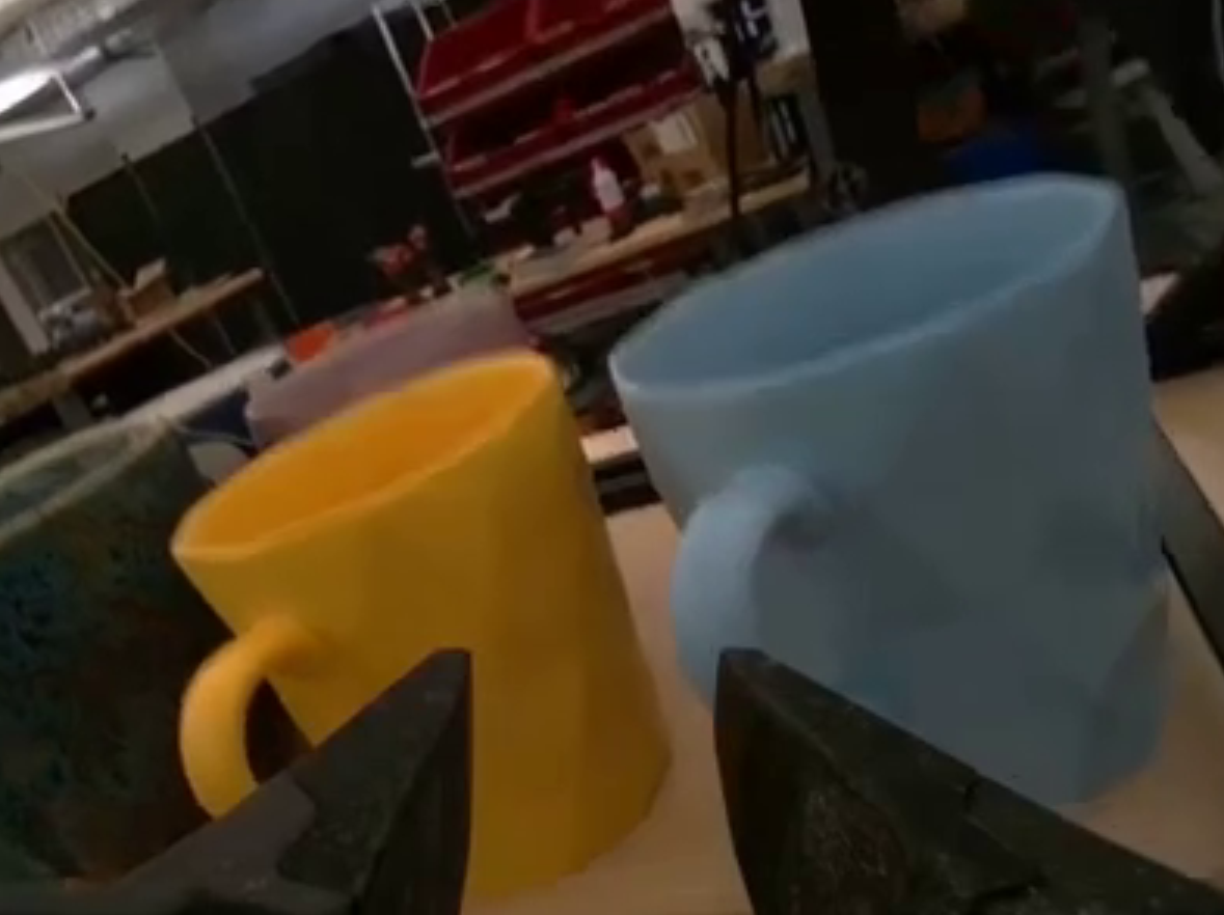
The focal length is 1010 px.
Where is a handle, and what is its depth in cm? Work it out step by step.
Position in the image: (275, 642)
Edges: (197, 794), (273, 617)
Apparent size = √((273 - 197)² + (794 - 617)²) = 193 px
Physical size ≈ 3.5 cm
Distance from the camera = focal length × physical size / apparent size = 1010 × 3.5 / 193 = 18.3 cm
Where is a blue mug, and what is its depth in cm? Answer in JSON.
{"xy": [882, 390], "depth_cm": 14.8}
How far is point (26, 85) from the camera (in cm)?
488.1
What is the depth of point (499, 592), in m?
0.20
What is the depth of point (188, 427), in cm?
28.2
